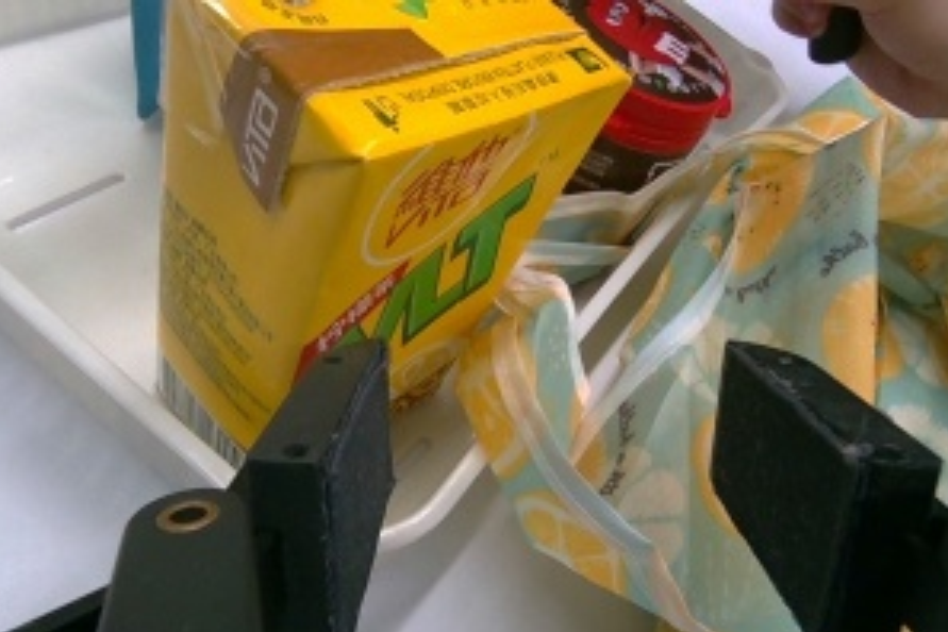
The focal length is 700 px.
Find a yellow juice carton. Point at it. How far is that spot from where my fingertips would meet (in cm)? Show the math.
Where the fingertips would meet: pixel (546, 396), depth ≈ 11.2 cm
Yellow juice carton: pixel (352, 193), depth ≈ 9.1 cm
Forward = object depth − fingertip depth = 9.1 − 11.2 = -2.1 cm
Right of the fingertips ≈ -2.7 cm
Down from the fingertips ≈ -2.7 cm
Distance = √(forward² + right² + down²) = √((-2.1)² + (-2.7)² + (-2.7)²) = 4.4 cm
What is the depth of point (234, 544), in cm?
6.4
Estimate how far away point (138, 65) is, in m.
0.20
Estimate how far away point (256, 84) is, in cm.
9.0
